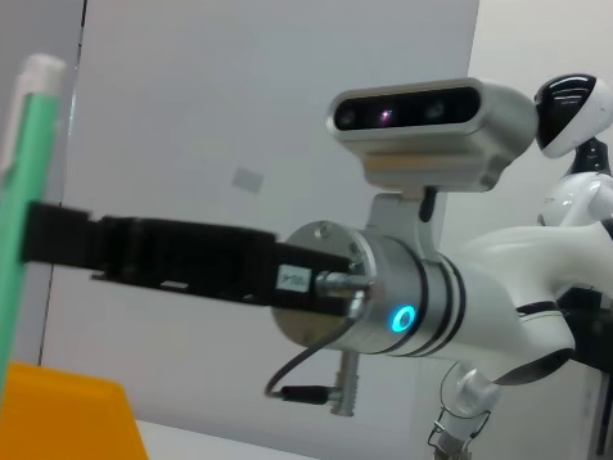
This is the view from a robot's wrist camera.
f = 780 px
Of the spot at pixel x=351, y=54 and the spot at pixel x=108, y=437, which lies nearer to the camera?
spot at pixel x=108, y=437

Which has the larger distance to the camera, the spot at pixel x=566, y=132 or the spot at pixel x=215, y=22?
spot at pixel x=566, y=132

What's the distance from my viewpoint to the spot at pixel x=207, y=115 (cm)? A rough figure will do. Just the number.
81

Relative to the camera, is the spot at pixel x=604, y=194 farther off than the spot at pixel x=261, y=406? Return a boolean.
True

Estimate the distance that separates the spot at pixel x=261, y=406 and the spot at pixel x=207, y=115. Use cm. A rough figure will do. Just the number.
31

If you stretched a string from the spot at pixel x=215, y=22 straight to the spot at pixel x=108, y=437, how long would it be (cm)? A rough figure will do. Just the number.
49

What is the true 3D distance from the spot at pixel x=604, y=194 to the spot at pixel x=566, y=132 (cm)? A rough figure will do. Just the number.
25

